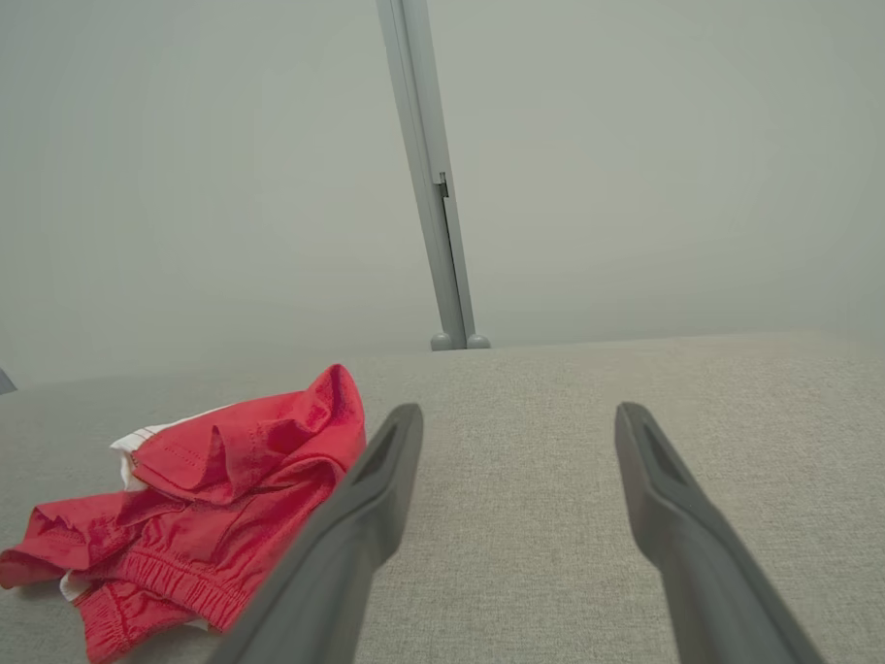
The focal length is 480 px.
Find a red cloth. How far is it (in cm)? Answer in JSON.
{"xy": [176, 546], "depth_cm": 23.6}
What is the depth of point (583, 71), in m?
0.604
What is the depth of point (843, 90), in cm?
58.3
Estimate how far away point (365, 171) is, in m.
0.706
